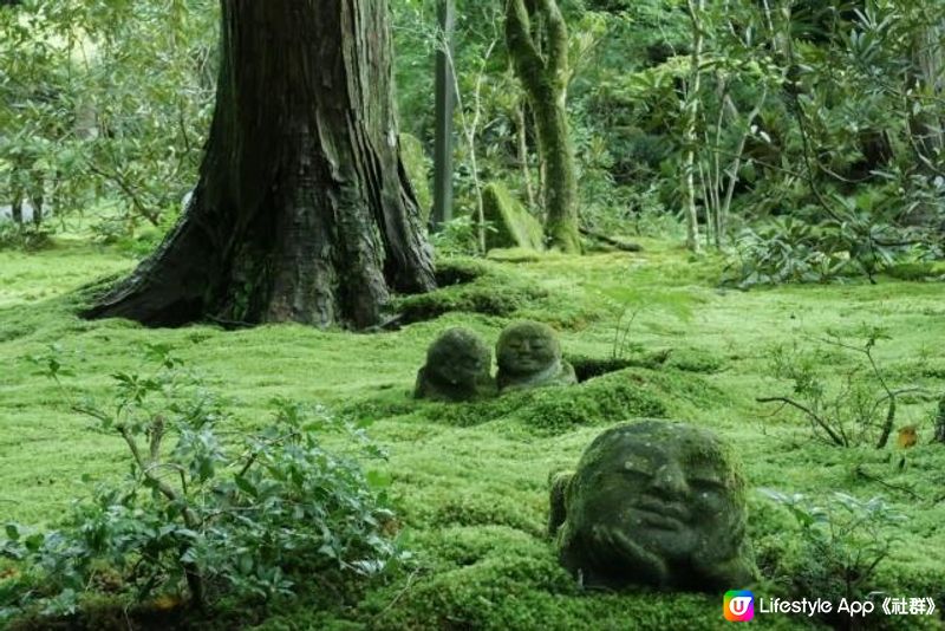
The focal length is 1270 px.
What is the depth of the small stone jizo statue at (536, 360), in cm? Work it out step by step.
Endpoints: (495, 378), (577, 378)
Physical size ~ 34.4 cm
Apparent size = 577 - 495 = 82 px
Distance from the camera = focal length * physical size / apparent size = 1270 * 34.4 / 82 = 532.8 cm
